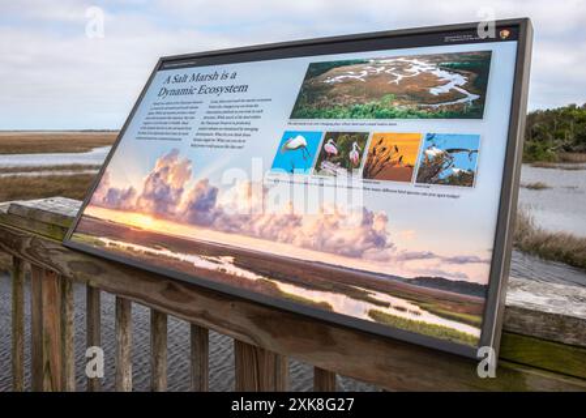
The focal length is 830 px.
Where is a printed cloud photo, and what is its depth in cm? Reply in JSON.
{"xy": [330, 234], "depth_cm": 172.8}
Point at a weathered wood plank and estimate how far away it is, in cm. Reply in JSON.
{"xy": [17, 324], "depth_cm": 275.5}
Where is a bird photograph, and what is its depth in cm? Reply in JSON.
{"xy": [449, 160], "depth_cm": 164.7}
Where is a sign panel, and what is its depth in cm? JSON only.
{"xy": [328, 178], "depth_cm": 178.8}
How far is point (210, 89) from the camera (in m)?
2.218
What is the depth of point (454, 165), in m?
1.641
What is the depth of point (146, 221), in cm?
212.0
